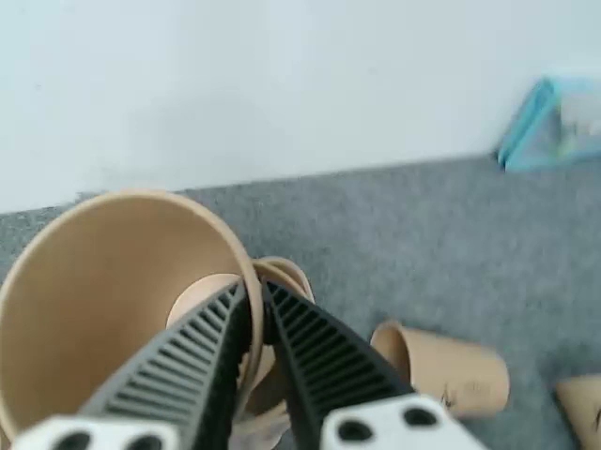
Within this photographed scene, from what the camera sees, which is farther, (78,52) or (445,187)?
(445,187)

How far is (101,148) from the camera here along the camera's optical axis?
0.40 meters

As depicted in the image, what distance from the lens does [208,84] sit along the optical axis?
1.176 feet

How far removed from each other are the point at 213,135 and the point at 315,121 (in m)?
0.10

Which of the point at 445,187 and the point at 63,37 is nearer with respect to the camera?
the point at 63,37

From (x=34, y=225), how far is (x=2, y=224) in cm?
2.8

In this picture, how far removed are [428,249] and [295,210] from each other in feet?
0.43

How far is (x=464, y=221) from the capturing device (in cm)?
42.2

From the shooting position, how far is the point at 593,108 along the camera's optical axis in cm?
42.8

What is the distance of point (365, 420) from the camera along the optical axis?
7.3 cm

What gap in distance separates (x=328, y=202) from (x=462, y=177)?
0.15 m

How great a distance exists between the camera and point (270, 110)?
15.52 inches

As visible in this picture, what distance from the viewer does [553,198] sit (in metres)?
0.46

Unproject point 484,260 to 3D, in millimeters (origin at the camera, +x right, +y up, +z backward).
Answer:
(174, -30, -402)

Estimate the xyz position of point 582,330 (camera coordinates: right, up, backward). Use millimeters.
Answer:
(251, -91, -378)

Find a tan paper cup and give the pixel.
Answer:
(104, 282)

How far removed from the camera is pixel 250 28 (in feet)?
1.06
